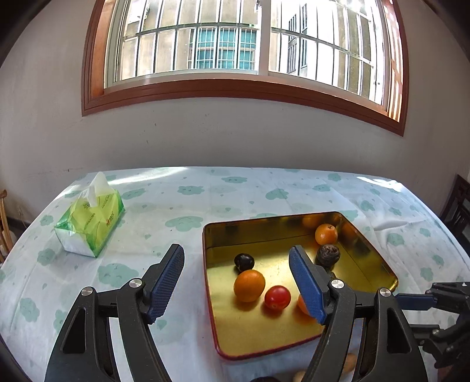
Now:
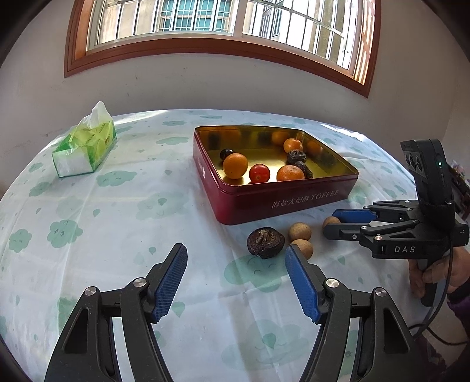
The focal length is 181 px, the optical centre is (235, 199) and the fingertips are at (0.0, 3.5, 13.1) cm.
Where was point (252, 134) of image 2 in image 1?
[279, 220]
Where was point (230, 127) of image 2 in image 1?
[250, 220]
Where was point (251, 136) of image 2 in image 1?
[278, 221]
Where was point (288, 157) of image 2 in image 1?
[318, 254]
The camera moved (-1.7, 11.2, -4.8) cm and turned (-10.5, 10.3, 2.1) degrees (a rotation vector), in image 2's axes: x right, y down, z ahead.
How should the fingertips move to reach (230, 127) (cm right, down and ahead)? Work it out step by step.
In image 1: (250, 220)
Lens distortion: too large to triangulate
Depth by eye ≈ 30.3 cm
Right of the camera ≈ -0.9 cm
Down from the camera ≈ -12.8 cm
From the fingertips = (right, down, depth) − fingertips = (-0.9, -12.8, 30.3) − (0.0, 3.5, 13.1) = (-0.9, -16.3, 17.2) cm
Is that point where the fingertips would close? no
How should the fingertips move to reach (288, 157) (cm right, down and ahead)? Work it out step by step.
In image 1: (318, 254)
Lens distortion: too large to triangulate
Depth by eye ≈ 32.2 cm
Right of the camera ≈ 9.7 cm
Down from the camera ≈ -7.8 cm
From the fingertips = (right, down, depth) − fingertips = (9.7, -7.8, 32.2) − (0.0, 3.5, 13.1) = (9.7, -11.3, 19.1) cm
Is that point where the fingertips would close? no
